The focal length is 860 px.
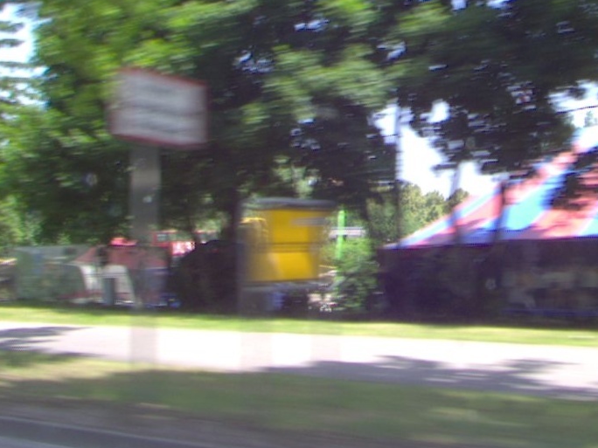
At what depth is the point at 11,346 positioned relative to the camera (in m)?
13.1

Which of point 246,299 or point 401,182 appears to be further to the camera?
point 246,299

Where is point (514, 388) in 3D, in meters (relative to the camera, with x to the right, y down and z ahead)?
(2.12, 1.54, 8.18)

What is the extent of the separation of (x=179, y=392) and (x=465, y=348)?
4008mm

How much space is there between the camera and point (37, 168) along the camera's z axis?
22249 mm

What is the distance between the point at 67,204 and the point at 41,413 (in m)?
15.7

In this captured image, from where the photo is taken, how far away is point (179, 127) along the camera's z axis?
26.4 feet

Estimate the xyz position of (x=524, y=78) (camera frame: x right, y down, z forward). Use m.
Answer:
(4.01, -2.51, 15.01)

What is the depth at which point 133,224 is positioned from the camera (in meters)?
25.4

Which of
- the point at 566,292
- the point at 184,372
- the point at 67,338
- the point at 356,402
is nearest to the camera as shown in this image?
the point at 356,402

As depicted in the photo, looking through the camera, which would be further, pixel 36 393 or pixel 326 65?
pixel 326 65

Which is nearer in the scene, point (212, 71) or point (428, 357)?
point (428, 357)

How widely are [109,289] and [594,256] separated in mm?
15258

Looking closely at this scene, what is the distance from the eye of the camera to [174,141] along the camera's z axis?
7.95 metres

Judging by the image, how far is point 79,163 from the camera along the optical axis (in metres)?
21.8

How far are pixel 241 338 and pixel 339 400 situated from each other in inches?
200

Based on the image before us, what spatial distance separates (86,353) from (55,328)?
3860 millimetres

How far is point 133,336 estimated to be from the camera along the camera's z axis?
1375 cm

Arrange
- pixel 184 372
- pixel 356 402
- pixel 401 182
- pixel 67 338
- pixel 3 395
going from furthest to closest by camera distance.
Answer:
pixel 401 182 > pixel 67 338 > pixel 184 372 > pixel 3 395 > pixel 356 402

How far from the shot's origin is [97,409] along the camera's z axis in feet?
24.4

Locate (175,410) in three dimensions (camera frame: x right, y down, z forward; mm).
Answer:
(-1033, 1527, 7437)

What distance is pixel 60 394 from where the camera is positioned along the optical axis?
28.3 ft

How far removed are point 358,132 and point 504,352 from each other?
7.12 m
